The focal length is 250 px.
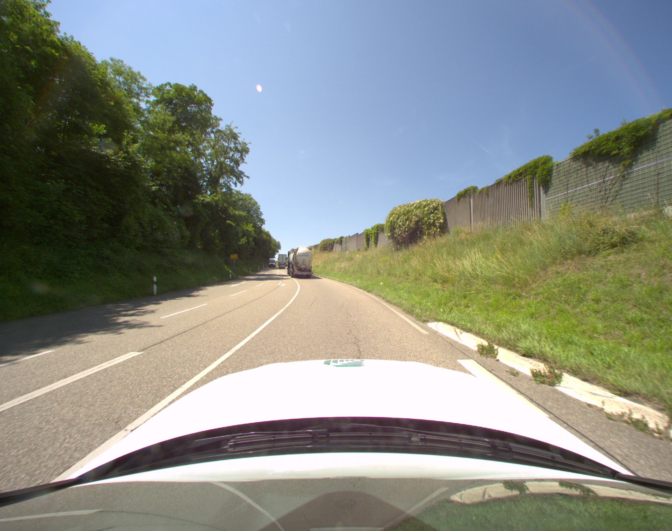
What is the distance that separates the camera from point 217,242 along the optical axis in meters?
32.0

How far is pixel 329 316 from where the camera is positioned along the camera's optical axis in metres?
7.51

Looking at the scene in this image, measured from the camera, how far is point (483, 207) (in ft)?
52.4

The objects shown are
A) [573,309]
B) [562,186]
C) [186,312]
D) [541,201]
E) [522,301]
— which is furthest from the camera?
[541,201]

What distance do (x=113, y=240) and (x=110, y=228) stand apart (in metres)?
0.83

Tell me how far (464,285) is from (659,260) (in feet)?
15.6

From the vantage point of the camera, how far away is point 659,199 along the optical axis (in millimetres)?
8198

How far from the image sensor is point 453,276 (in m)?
10.4

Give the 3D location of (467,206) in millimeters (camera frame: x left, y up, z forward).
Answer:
(-8853, 3924, 17508)

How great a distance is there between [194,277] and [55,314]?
14.1 m

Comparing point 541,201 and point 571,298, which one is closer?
point 571,298

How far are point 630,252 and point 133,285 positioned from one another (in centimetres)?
2064

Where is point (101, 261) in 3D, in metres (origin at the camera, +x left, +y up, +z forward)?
(12.64, 0.11, 13.29)

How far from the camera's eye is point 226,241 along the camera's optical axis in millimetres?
37511

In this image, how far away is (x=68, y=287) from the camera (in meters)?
10.7

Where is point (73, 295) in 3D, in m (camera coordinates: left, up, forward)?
(11.06, -1.27, 10.42)

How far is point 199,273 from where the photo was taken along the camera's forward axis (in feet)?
77.3

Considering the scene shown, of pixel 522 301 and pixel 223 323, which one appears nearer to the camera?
pixel 223 323

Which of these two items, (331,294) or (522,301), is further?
(331,294)

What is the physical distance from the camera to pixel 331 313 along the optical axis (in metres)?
7.82

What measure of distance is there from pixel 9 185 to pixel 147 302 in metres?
7.16

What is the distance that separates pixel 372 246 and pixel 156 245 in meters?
23.3

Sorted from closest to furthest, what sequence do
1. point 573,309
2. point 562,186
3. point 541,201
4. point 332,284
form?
point 573,309 → point 562,186 → point 541,201 → point 332,284
